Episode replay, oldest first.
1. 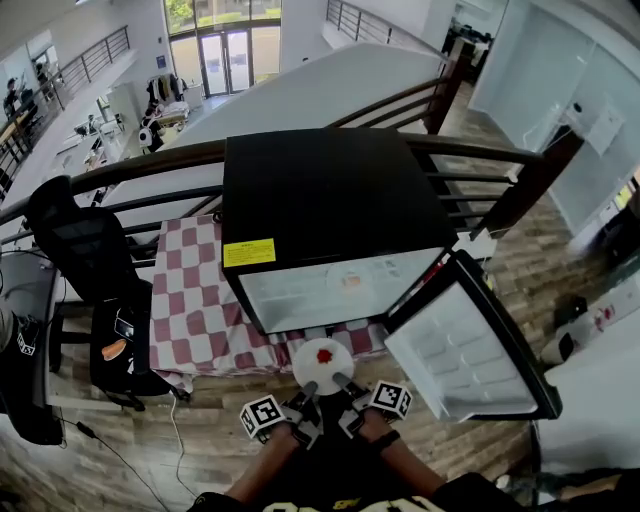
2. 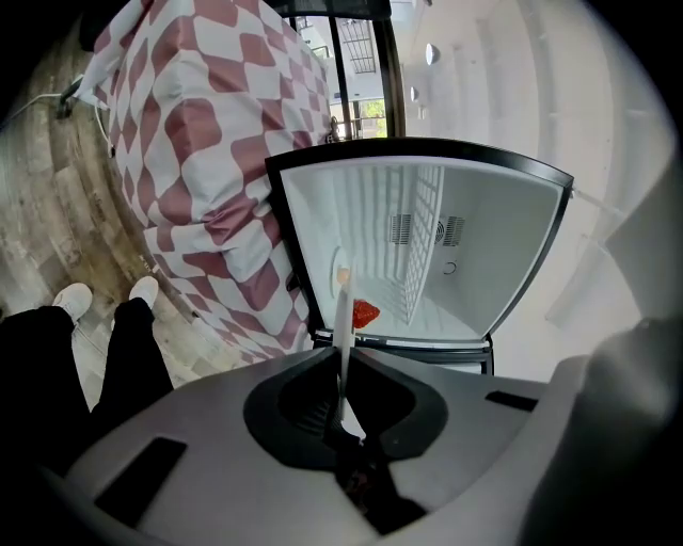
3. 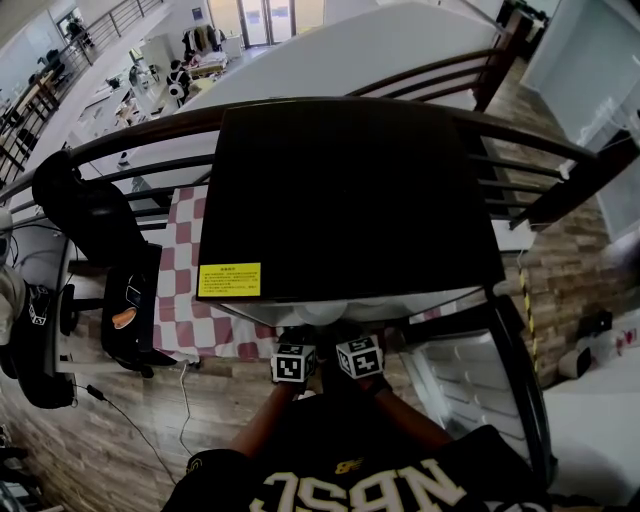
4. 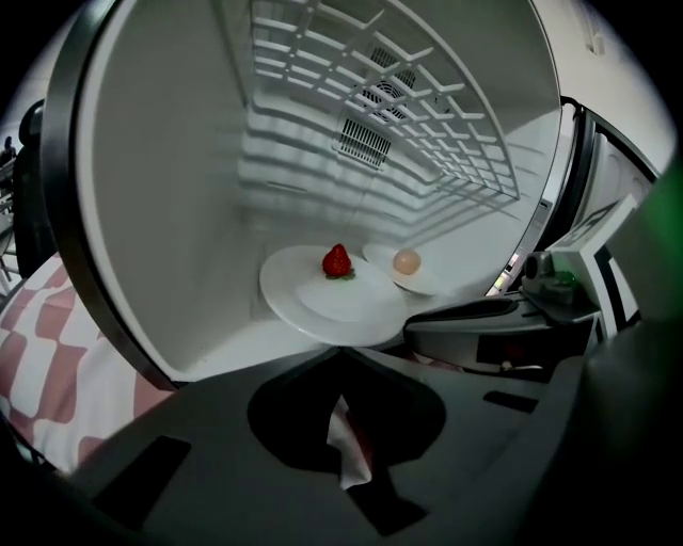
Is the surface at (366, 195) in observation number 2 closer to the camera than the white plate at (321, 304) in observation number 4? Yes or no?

no

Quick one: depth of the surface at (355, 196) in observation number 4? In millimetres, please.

259

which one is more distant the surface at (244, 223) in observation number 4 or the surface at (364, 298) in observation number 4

surface at (244, 223) in observation number 4

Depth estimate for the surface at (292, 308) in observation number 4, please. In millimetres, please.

129

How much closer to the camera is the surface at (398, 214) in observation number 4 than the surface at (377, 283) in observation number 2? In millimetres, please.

202

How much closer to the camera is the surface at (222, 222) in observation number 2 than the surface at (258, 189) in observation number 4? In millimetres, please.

28

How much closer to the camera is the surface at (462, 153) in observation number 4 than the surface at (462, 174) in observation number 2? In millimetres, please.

142

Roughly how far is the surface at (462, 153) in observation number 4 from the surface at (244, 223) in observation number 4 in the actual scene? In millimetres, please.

314

